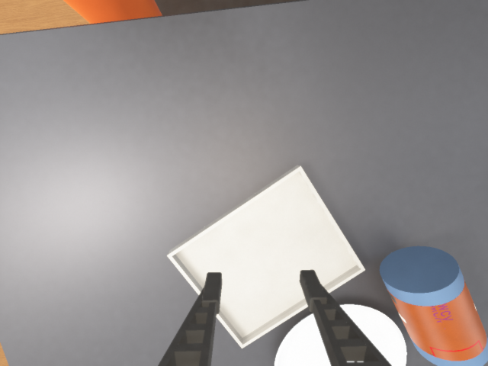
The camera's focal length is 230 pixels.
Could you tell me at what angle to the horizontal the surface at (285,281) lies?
0°

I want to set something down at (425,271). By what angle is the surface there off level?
90°

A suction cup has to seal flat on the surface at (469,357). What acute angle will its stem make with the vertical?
8°

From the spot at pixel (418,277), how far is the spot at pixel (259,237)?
16 centimeters

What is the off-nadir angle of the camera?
10°

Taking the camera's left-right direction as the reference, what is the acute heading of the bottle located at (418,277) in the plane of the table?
61°

